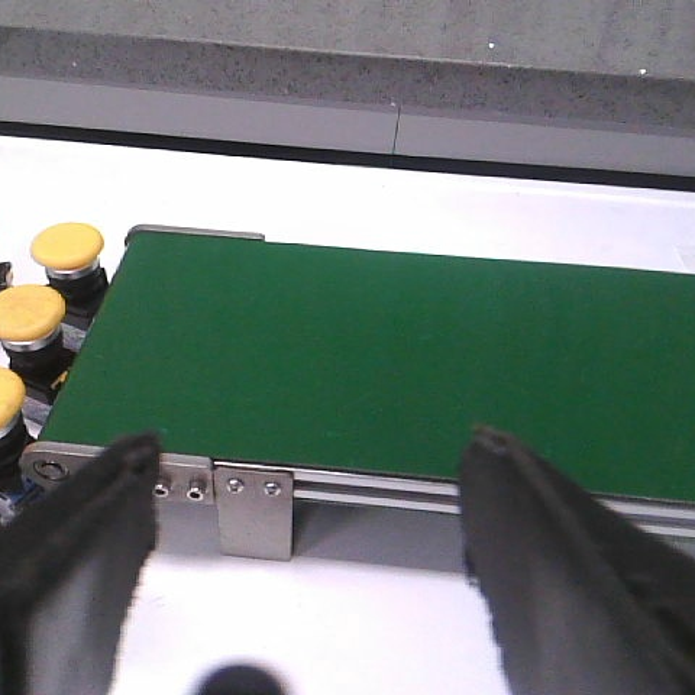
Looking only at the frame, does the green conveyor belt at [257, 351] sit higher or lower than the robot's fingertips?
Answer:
Higher.
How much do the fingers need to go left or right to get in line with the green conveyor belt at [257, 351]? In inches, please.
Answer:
Left by 1 in.
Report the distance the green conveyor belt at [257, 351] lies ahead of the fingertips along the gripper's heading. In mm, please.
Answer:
219 mm.
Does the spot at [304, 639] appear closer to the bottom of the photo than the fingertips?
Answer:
Yes.
